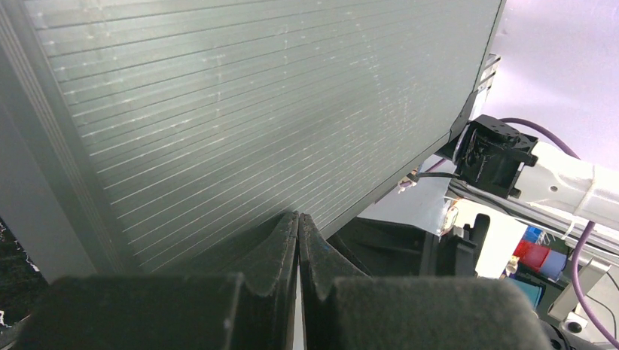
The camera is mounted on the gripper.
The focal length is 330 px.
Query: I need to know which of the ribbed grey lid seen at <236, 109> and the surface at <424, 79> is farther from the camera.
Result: The surface at <424, 79> is deeper.
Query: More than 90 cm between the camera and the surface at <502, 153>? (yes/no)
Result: No
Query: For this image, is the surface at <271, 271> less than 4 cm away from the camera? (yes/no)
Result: No
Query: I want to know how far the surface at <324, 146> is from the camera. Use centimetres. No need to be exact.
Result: Depth: 16 cm.
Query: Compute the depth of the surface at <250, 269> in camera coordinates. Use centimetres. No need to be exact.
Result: Roughly 8 cm from the viewpoint.
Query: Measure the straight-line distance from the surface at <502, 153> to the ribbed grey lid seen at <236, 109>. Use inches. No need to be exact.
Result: About 15 in apart.
